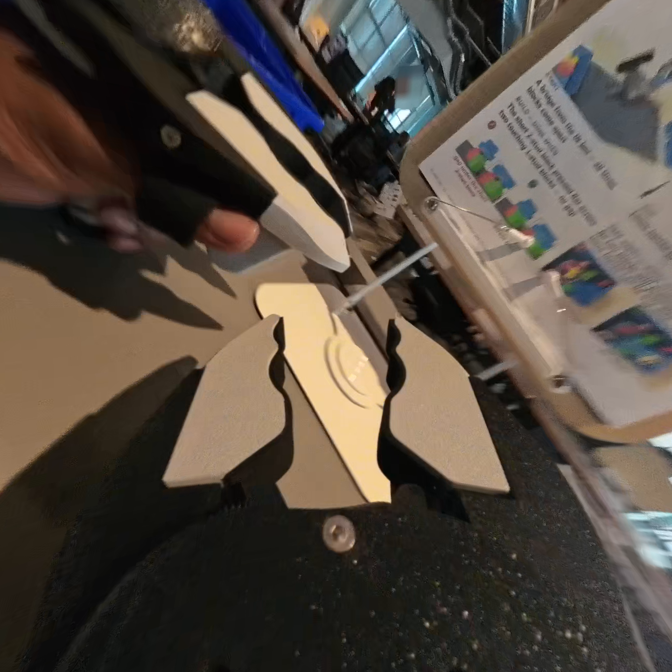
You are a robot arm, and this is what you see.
1. Between the surface at (199, 457) and the surface at (245, 356), which is further from where the shot was taken?
surface at (245, 356)
2. What's the distance from my viewpoint to the surface at (54, 103), in inches? Number only.
3.5
3. whats closer to the camera the surface at (498, 1) or the surface at (264, 382)
surface at (264, 382)
4. How much distance separates the camera from the surface at (50, 628), in inches? Number only.
1.6
